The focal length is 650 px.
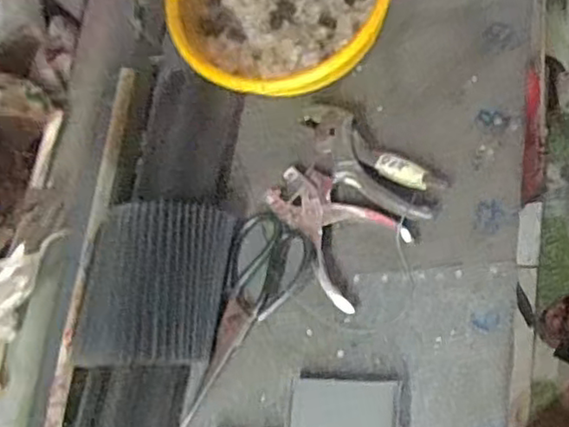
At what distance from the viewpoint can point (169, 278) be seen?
67.0 cm

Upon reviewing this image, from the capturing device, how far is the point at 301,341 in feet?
2.106

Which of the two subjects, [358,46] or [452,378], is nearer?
[452,378]

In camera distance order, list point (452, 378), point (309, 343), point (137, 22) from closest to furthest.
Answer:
point (452, 378) → point (309, 343) → point (137, 22)

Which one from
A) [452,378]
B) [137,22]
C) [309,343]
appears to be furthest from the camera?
[137,22]

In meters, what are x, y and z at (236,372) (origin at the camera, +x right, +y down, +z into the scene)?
(-0.043, 0.156, 0.652)

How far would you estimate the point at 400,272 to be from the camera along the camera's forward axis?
0.629 metres

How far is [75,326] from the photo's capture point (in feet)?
2.230

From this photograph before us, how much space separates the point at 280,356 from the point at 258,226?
0.448 ft

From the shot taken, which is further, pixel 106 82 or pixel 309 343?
pixel 106 82

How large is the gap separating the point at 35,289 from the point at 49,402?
0.346 feet

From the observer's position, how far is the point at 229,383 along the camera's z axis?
650 mm

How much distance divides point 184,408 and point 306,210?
22.4 centimetres

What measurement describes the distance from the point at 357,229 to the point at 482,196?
0.423 ft

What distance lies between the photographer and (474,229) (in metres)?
0.615

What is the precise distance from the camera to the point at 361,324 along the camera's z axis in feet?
2.039

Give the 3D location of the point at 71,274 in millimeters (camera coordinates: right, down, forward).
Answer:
(-193, 60, 676)

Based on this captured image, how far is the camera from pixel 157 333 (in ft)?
2.136

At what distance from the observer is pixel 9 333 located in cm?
65.1

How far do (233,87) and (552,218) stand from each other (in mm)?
1023

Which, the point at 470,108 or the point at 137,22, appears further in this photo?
the point at 137,22

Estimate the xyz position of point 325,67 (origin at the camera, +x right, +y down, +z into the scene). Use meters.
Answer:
(0.044, -0.141, 0.658)

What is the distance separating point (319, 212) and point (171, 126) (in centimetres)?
20.0
